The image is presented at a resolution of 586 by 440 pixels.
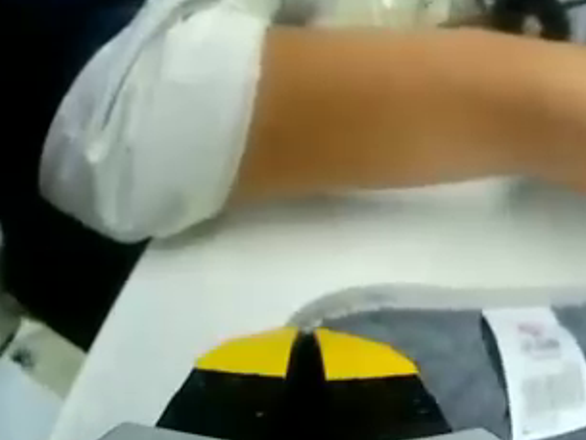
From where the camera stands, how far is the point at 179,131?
0.156 meters

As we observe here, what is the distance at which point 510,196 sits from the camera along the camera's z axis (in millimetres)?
217

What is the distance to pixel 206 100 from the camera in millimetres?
154

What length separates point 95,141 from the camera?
15.5 cm

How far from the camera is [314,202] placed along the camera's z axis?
0.211m

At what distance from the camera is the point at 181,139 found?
15.8cm

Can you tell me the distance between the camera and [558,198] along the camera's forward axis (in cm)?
21.4
